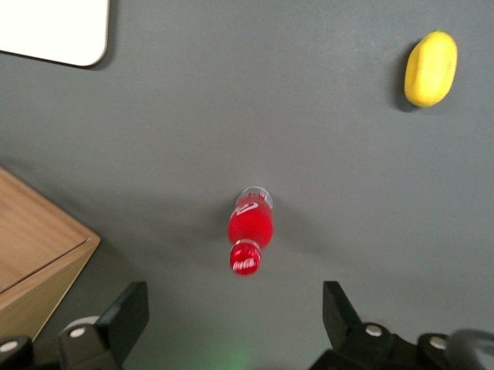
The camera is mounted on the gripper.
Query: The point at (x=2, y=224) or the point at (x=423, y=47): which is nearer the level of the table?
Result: The point at (x=423, y=47)
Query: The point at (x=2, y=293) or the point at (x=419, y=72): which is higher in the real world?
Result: The point at (x=2, y=293)
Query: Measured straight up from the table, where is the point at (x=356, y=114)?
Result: About 0.0 cm
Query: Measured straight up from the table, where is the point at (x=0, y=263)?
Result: About 14.1 cm
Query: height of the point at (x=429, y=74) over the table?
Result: About 4.9 cm
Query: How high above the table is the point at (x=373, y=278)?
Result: About 0.0 cm
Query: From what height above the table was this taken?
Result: About 42.7 cm
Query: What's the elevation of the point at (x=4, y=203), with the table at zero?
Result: About 6.1 cm
